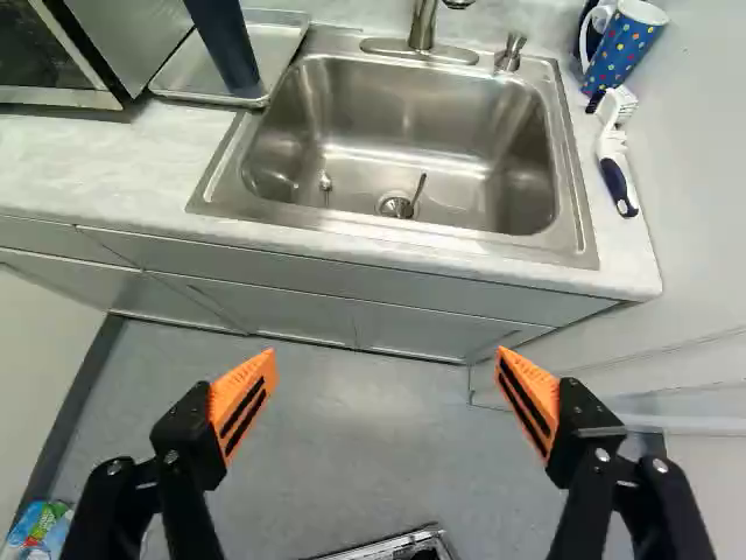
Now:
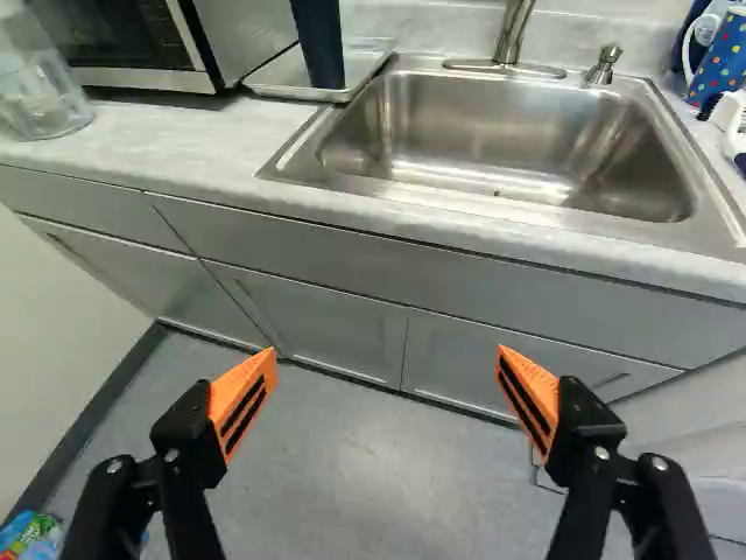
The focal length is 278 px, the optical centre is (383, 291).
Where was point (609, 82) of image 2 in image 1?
[516, 68]
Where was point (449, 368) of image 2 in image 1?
[393, 333]
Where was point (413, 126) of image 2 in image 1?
[338, 110]
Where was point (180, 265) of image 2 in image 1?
[125, 274]
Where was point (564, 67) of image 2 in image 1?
[479, 47]
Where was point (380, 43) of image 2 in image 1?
[293, 16]
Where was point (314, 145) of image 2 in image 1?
[238, 164]
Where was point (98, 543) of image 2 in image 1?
on the gripper
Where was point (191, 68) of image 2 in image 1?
[92, 87]
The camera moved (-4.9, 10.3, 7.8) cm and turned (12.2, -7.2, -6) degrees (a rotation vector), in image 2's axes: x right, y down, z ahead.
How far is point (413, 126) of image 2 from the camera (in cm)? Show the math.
Same point in image 1: (338, 110)
Lens distortion: small
Without the rotation = (338, 110) rotated by (-12.2, 7.2, 6) degrees = (390, 185)
Parallax in y = 185 − 126 = 59 px
Pixels from centre = 185 − 291 = -106 px
Depth = (focal length × move down − pixels from centre × move ahead) / parallax = (278 × 10.3 − (-106) × 7.8) / 59 = (2863.4 − (-826.8)) / 59 = 3690.2 / 59 = 62.5 cm
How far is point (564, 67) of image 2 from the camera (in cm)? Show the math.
Same point in image 1: (479, 47)
Lens distortion: small
Without the rotation = (479, 47) rotated by (-12.2, 7.2, 6) degrees = (523, 138)
Parallax in y = 138 − 67 = 71 px
Pixels from centre = 138 − 291 = -153 px
Depth = (focal length × move down − pixels from centre × move ahead) / parallax = (278 × 10.3 − (-153) × 7.8) / 71 = (2863.4 − (-1193.4)) / 71 = 4056.8 / 71 = 57.1 cm
